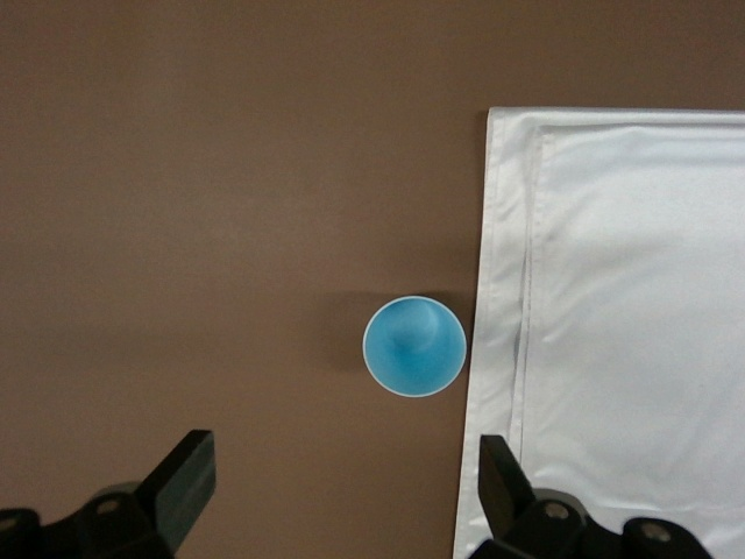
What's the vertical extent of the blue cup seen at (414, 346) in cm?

6.9 centimetres.

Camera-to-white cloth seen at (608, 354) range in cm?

41.3 centimetres.

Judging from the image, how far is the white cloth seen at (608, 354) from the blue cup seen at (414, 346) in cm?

17.8 centimetres.

